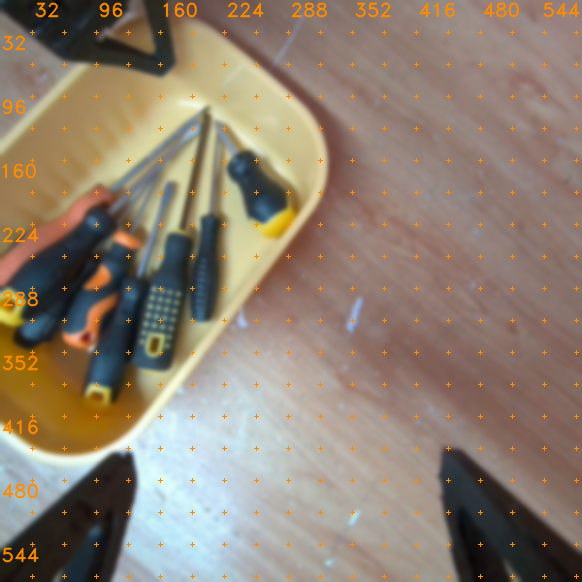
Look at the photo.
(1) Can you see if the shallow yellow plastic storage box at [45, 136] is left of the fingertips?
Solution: yep
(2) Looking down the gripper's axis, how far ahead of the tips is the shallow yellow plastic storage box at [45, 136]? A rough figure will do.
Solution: 17 centimeters
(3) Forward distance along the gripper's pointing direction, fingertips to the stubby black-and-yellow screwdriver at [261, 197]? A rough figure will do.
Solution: 18 centimeters
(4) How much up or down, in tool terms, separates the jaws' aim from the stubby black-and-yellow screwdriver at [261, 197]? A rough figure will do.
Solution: 4 centimeters up
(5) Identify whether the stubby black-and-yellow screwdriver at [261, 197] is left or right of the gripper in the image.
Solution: left
